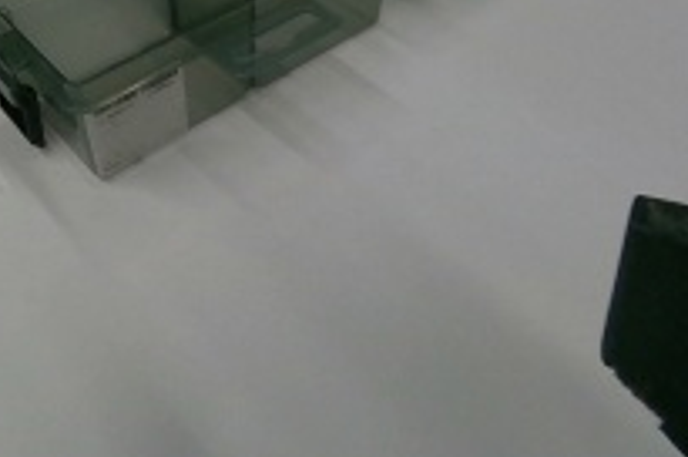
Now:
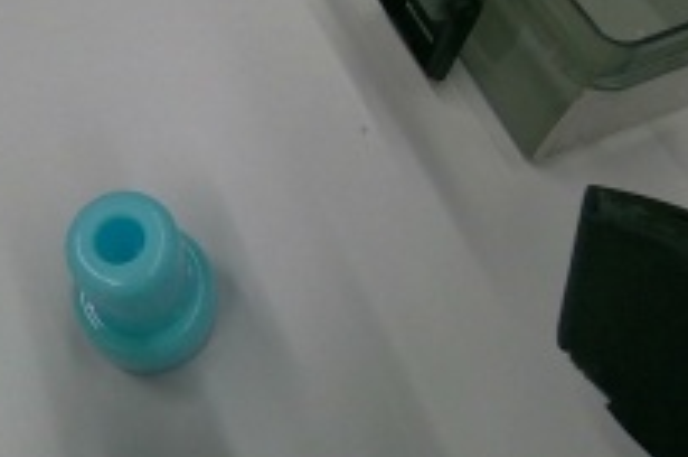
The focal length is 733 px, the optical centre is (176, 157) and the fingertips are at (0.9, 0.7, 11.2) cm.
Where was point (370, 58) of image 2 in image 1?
[4, 146]
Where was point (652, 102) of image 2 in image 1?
[152, 124]
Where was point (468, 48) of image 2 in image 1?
[46, 120]
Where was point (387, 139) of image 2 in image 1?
[17, 190]
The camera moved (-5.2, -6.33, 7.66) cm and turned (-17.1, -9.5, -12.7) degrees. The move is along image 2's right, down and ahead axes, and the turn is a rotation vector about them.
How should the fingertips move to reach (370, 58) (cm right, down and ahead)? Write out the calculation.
Match in image 1: (4, 146)
Lens distortion: small
With the camera's turn undone = (4, 146) rotated by (17.1, 9.5, 12.7) degrees = (154, -102)
Shift in x = 154 − 370 = -216 px
Pixels from centre = 154 − 176 = -22 px
Depth = (focal length × move right − pixels from centre × move ahead) / shift = (733 × (-5.2) − (-22) × 7.66) / (-216) = (-3811.6 − (-168.52)) / (-216) = -3643.08 / (-216) = 16.9 cm
Right of the camera = (x − centre x) × depth / focal length = (370 − 176) × 16.9 / 733 = 4.5 cm
Down from the camera = (y − centre y) × depth / focal length = (58 − 157) × 16.9 / 733 = -2.3 cm
Offset = (right, down, depth) − fingertips = (4.5, -2.3, 16.9) − (0.9, 0.7, 11.2) = (3.6, -3.0, 5.7) cm
Between the fingers? no
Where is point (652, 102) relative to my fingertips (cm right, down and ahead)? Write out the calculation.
Match in image 1: (152, 124)
Lens distortion: small
With the camera's turn undone = (152, 124) rotated by (17.1, 9.5, 12.7) degrees = (310, -96)
Shift in x = 310 − 652 = -342 px
Pixels from centre = 310 − 176 = 134 px
Depth = (focal length × move right − pixels from centre × move ahead) / shift = (733 × (-5.2) − 134 × 7.66) / (-342) = (-3811.6 − 1026.44) / (-342) = -4838.04 / (-342) = 14.1 cm
Right of the camera = (x − centre x) × depth / focal length = (652 − 176) × 14.1 / 733 = 9.2 cm
Down from the camera = (y − centre y) × depth / focal length = (102 − 157) × 14.1 / 733 = -1.1 cm
Offset = (right, down, depth) − fingertips = (9.2, -1.1, 14.1) − (0.9, 0.7, 11.2) = (8.3, -1.8, 2.9) cm
Between the fingers? no
